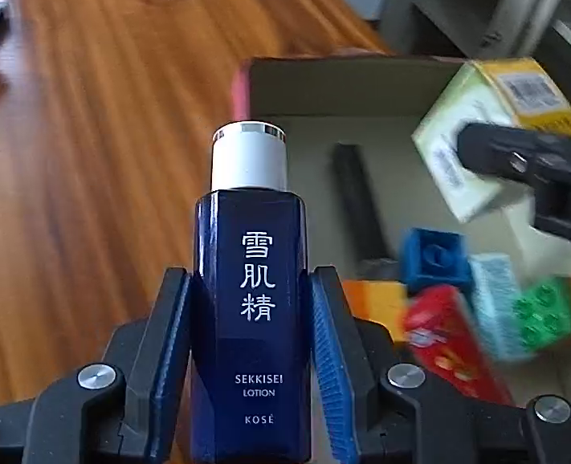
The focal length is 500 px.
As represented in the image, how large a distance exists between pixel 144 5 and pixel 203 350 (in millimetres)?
363

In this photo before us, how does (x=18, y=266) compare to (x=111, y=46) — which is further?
(x=111, y=46)

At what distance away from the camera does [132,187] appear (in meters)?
0.29

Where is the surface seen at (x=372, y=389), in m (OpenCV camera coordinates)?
(0.015, 0.027, 0.079)

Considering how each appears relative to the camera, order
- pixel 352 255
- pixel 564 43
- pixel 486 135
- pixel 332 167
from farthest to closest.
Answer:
pixel 564 43 > pixel 332 167 > pixel 352 255 > pixel 486 135

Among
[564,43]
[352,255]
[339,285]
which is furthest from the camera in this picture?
[564,43]

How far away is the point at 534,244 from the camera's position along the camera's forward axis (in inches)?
11.46

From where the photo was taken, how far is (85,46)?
34.5 cm

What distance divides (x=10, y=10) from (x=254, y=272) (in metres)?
0.40

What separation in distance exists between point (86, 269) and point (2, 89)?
168 mm

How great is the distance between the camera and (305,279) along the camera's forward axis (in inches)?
4.72

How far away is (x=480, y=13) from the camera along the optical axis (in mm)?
1227

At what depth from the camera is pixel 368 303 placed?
0.784ft

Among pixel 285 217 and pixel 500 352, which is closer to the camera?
pixel 285 217

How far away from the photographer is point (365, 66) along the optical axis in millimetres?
302

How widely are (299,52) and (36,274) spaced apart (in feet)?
0.84

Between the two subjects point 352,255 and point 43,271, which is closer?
point 43,271

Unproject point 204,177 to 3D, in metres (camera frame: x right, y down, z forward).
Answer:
(-0.050, -0.034, 0.302)

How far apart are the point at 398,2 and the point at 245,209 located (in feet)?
4.33

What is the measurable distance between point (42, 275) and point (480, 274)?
0.24 metres

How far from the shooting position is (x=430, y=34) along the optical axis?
1.38 meters

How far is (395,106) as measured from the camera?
33.9cm

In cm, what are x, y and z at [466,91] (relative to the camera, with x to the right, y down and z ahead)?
(7.0, -5.2, 17.4)
